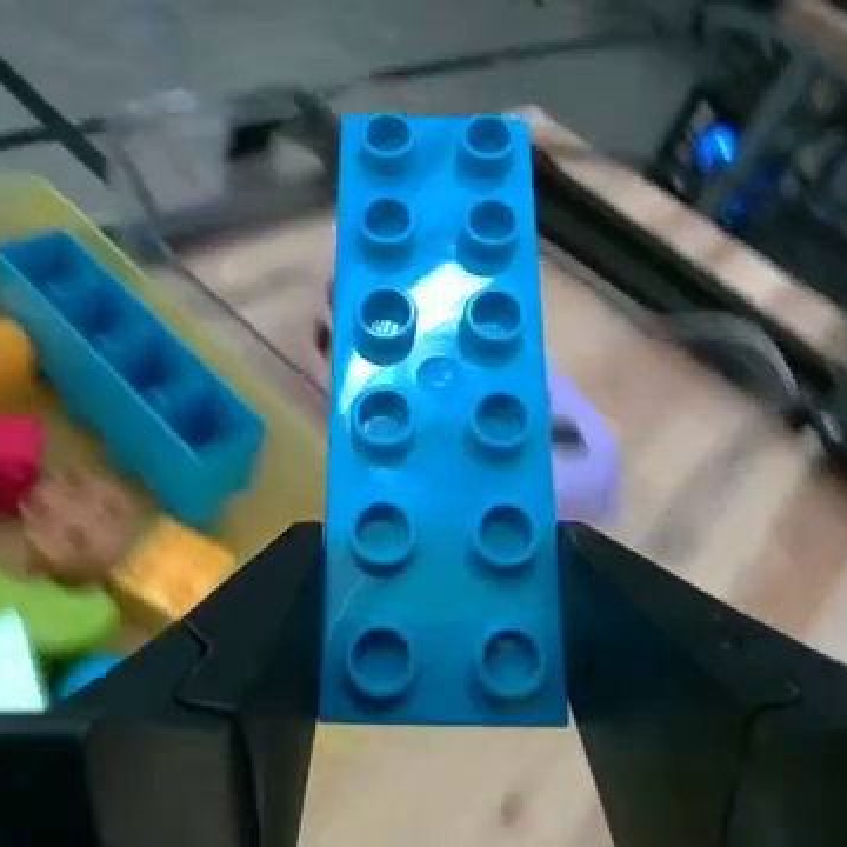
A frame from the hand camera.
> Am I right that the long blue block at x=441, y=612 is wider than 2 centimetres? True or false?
true
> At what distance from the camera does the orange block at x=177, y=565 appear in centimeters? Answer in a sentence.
It's about 26.9 centimetres away.
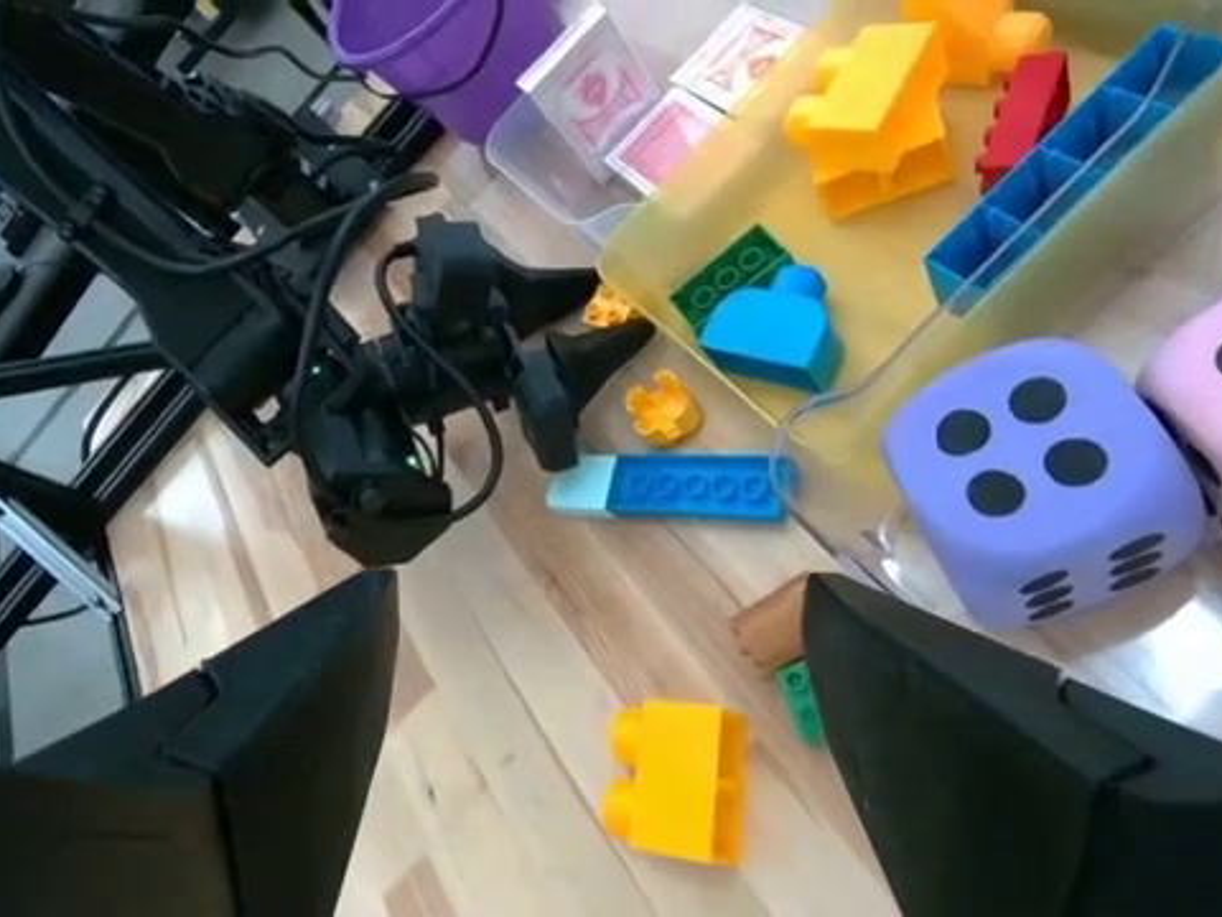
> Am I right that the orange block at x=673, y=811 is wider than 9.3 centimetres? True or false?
false
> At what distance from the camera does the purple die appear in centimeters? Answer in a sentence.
It's about 26.8 centimetres away.
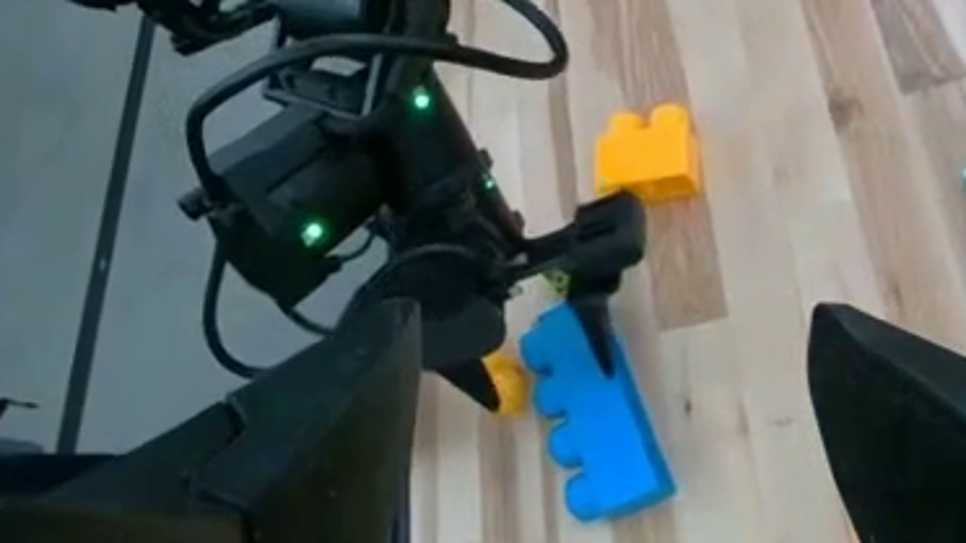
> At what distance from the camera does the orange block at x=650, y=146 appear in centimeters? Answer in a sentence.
It's about 55.5 centimetres away.
